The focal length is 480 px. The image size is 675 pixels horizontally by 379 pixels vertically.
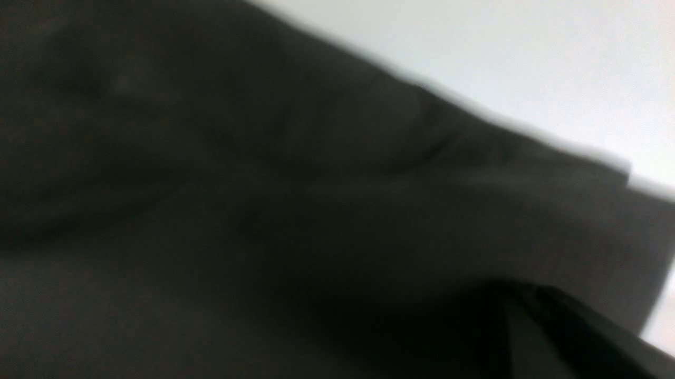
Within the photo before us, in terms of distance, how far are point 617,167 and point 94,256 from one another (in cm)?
20.6

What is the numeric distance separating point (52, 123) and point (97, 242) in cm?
5.4

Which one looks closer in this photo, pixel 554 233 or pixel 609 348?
pixel 609 348

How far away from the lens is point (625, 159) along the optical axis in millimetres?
178

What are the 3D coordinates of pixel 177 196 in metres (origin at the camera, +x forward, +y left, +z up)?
(0.194, 0.069, 0.001)

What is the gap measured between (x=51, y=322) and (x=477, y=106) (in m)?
0.19

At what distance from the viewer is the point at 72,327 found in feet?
0.63

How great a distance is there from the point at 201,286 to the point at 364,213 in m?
0.07

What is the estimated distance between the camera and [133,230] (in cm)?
19.4

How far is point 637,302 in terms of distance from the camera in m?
0.17

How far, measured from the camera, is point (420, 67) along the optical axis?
18.7 centimetres

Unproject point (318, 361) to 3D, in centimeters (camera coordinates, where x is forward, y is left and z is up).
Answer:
(18.1, 1.1, -6.2)

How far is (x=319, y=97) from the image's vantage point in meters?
0.19

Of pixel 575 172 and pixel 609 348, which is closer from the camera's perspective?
pixel 609 348

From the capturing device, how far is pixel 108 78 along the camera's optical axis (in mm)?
201

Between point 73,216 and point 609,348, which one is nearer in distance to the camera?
point 609,348

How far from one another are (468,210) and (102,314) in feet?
0.49

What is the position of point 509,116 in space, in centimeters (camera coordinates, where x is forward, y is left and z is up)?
(18.3, -6.2, 3.1)

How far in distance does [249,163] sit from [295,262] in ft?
0.14

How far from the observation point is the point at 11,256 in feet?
0.65

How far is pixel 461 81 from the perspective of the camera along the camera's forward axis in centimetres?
18.5
